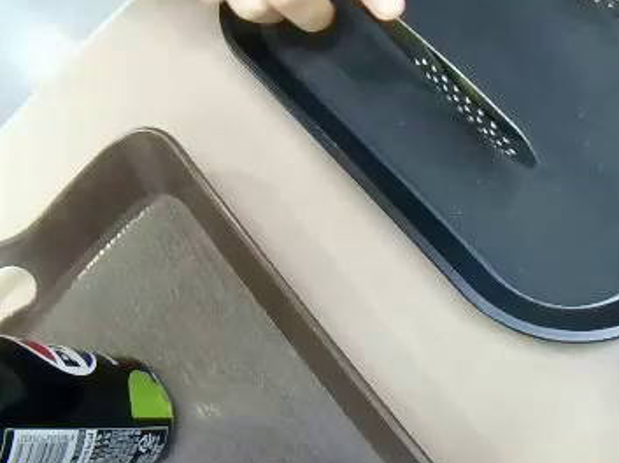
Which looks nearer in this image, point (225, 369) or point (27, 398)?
point (27, 398)

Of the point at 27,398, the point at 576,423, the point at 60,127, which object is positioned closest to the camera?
the point at 27,398

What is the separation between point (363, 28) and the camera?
0.284 metres

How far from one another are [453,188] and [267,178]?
8.1cm

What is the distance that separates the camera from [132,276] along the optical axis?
0.933 ft

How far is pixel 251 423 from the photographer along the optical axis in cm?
25.0

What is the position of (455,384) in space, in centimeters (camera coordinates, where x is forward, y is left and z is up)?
(23.3, -5.6, -5.9)

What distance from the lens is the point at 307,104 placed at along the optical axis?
27.9 centimetres

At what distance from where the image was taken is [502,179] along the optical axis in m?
0.247

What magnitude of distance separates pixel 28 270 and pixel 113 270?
0.052m

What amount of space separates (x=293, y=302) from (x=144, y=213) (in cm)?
9.1

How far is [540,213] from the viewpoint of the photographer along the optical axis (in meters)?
0.239

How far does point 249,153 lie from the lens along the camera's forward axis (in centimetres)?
28.4

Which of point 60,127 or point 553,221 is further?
point 60,127

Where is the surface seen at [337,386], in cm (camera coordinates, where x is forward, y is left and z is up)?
(24.2, -1.0, -6.1)

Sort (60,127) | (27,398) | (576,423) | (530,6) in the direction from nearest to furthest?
(27,398)
(576,423)
(530,6)
(60,127)

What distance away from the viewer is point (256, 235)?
0.897ft

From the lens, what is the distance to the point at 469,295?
23.6 centimetres

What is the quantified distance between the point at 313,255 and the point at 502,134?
93mm

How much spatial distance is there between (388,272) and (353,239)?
0.021m

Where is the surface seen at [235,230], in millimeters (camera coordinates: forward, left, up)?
(267, 31, 1)

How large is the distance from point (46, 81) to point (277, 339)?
0.676 ft

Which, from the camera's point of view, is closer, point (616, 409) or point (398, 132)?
point (616, 409)
